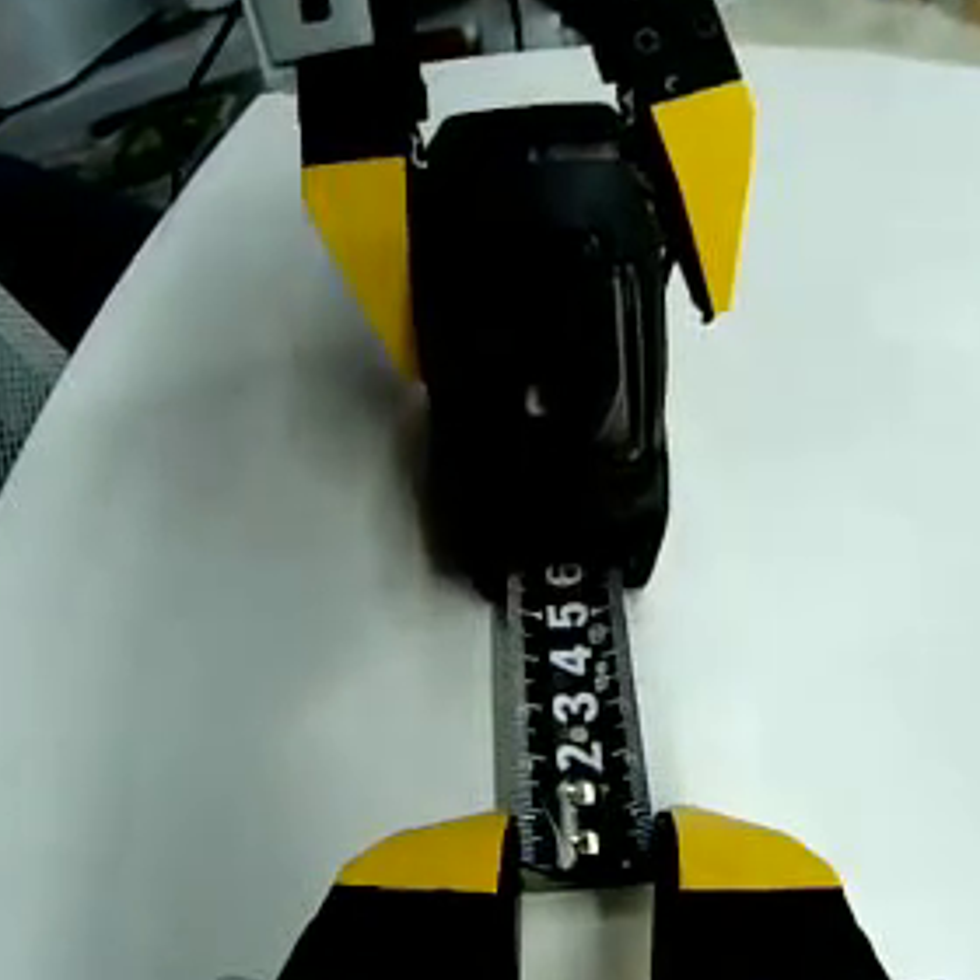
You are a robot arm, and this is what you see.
The tape measure: how wide?
[A] 0.024m
[B] 0.012m
Answer:
A
